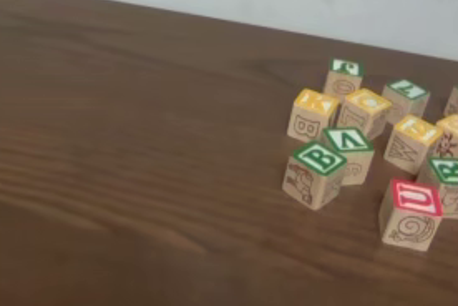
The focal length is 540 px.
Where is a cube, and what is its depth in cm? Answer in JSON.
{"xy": [410, 208], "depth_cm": 33.1}
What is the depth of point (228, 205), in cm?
35.9
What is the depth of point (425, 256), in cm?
34.0
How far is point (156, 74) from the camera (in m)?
0.498
